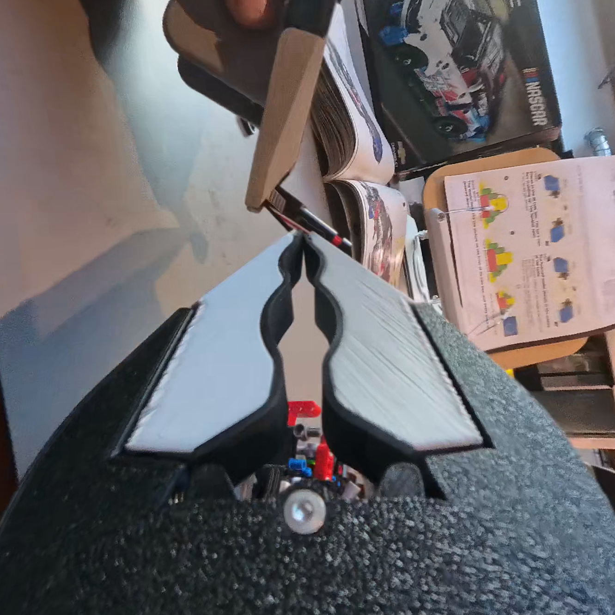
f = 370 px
Operator: Give the 3D distance separating the open instruction booklet located at 353,118 and the clipboard sheet located at 550,247. (in centimetres) No need to be exact.
Robot: 45 cm.
Operator: Tell me whether the open instruction booklet located at 353,118 is closer to the camera than pixel 610,157.
Robot: Yes.
Operator: What's nearer the camera in this picture, the clipboard sheet located at 550,247 or pixel 41,357?
Robot: Pixel 41,357.
Operator: I'd like the distance from the camera to pixel 528,453. (in centimetres) No need to be exact.
Robot: 7 cm.
Operator: Depth to pixel 204,403, please. (in centimetres) No need to be exact.
Robot: 7 cm.
Operator: Checking: how far is pixel 425,94 from pixel 610,157 in centimetres? No need to be exact.
Robot: 33 cm.
